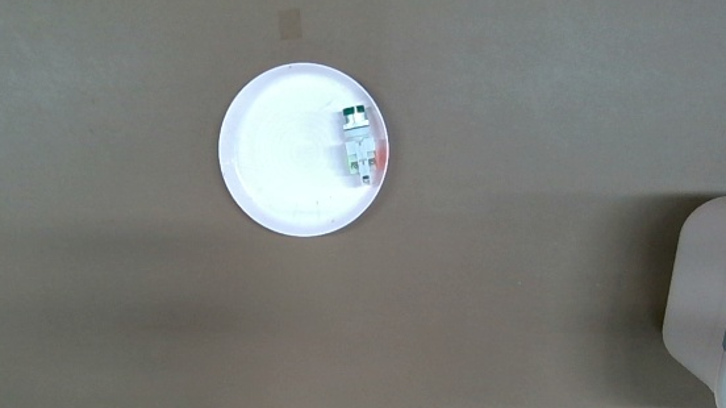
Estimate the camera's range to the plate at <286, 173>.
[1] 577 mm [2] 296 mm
1
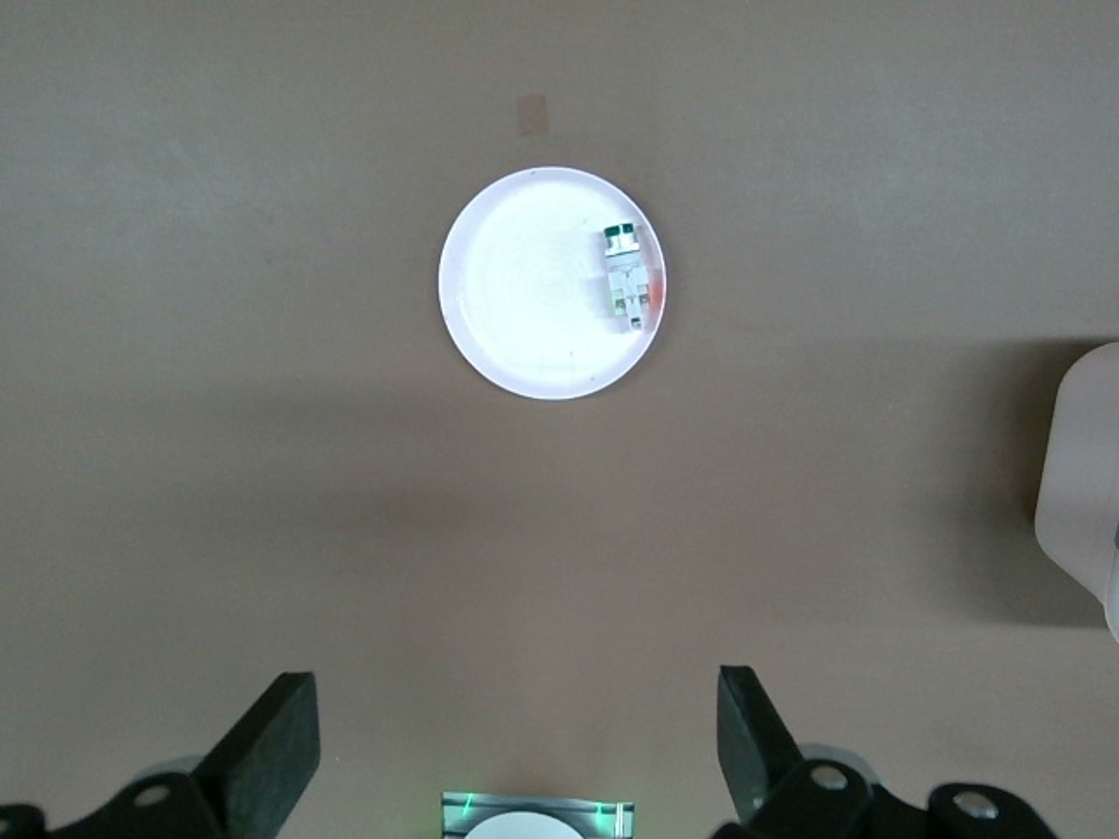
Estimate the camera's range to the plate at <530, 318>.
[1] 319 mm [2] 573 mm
2
